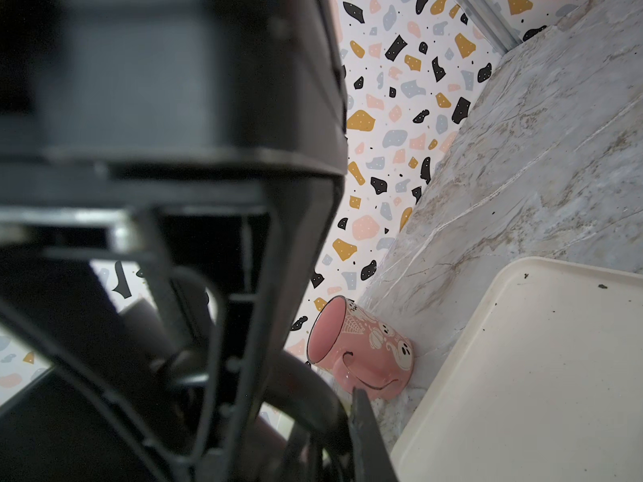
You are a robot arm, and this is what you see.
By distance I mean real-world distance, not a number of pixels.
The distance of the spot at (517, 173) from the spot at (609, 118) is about 9.7 centimetres.
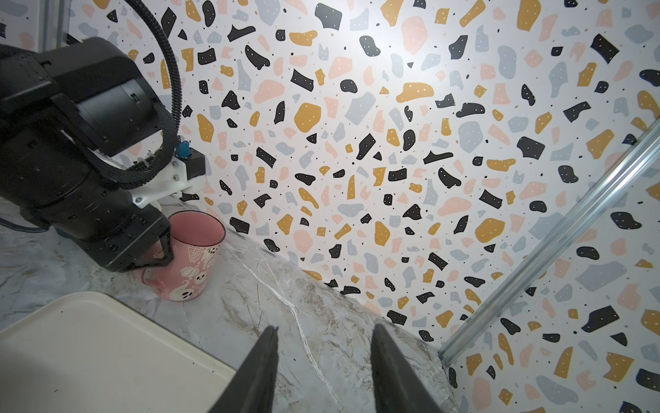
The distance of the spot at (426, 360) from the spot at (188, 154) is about 66.6 centimetres.
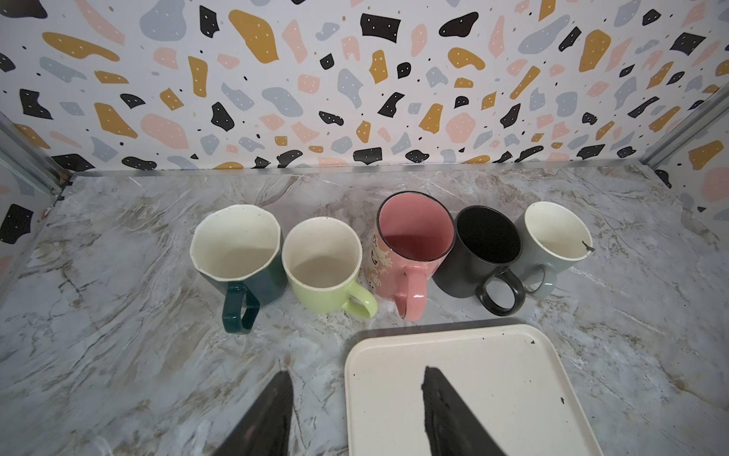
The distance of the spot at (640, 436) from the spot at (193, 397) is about 51.2 centimetres.
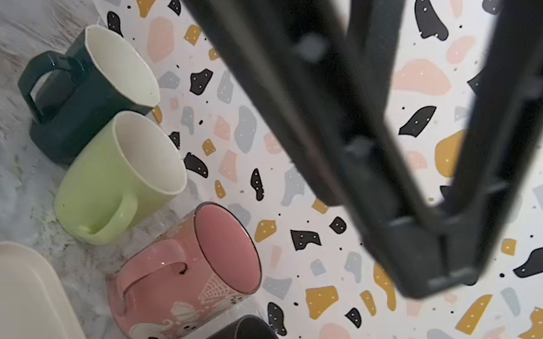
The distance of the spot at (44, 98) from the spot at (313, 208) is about 34.9 centimetres.
